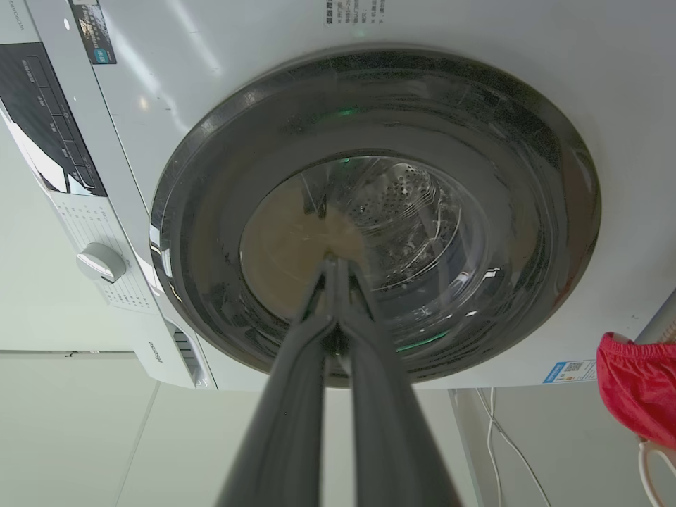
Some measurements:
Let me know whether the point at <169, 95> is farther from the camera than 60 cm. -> No.
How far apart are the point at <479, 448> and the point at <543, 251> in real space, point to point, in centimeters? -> 116.7
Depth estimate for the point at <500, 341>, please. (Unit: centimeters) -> 50.6
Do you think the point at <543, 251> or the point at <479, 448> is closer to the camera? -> point at <543, 251>
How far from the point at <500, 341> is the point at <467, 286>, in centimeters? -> 10.1
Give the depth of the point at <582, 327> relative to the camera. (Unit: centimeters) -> 56.0
